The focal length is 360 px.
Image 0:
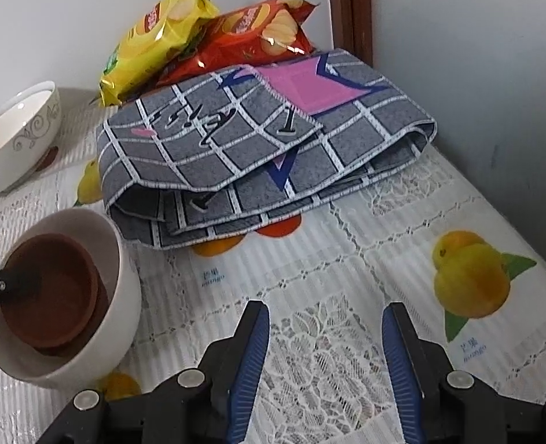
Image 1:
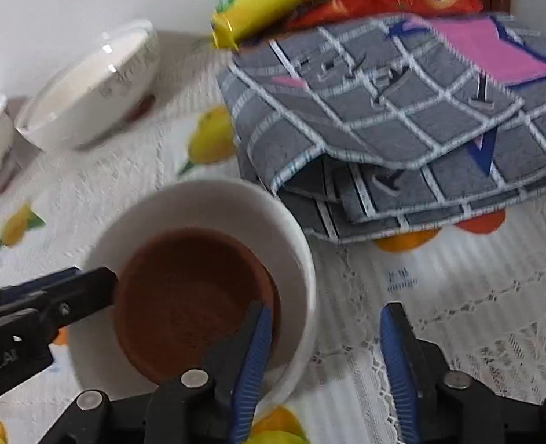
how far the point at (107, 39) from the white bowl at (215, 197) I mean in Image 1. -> About 15.0 inches
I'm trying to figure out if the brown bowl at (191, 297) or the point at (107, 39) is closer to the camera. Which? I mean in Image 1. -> The brown bowl at (191, 297)
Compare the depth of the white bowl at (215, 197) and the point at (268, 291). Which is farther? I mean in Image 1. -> The white bowl at (215, 197)
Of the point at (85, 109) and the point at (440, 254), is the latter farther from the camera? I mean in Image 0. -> No
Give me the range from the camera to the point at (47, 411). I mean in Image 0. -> About 7.6 inches
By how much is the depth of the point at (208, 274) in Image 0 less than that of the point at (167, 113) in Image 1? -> 3.9 inches
